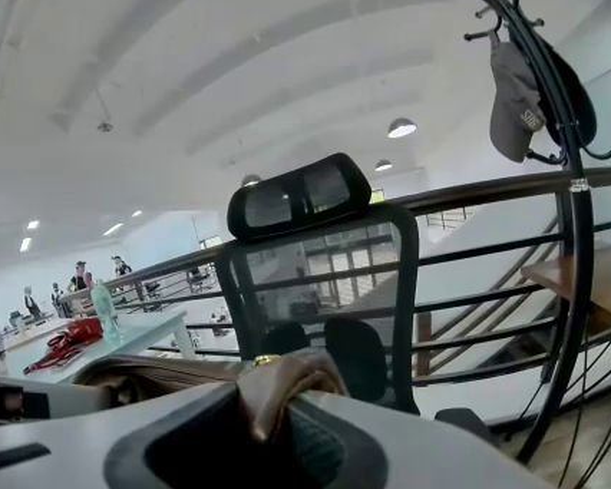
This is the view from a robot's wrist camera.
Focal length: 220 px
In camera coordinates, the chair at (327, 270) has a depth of 52 cm.
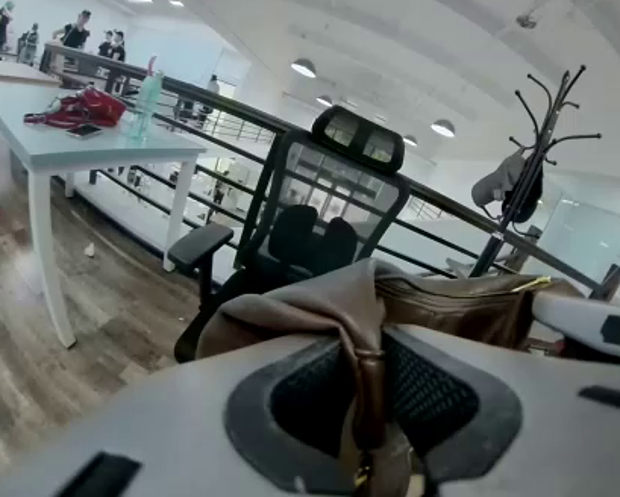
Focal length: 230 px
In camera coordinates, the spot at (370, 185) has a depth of 79 cm.
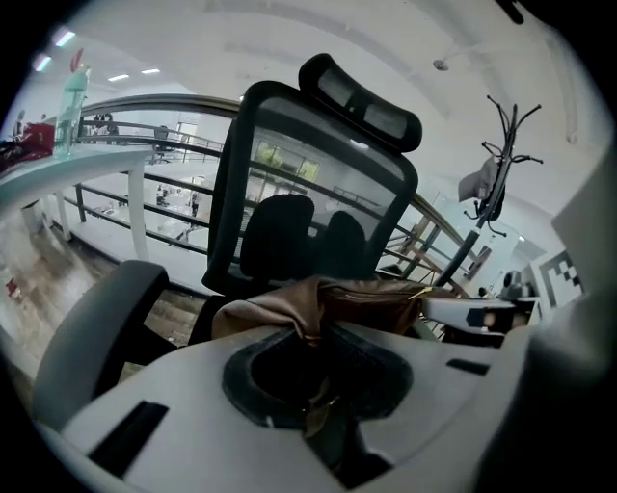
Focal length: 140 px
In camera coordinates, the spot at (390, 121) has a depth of 30 cm.
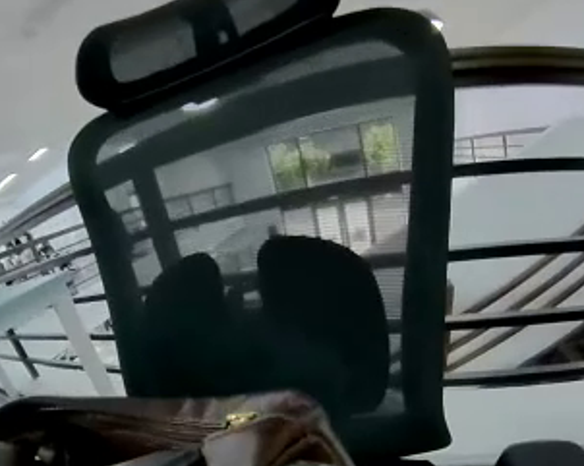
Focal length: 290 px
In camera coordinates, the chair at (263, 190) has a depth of 34 cm.
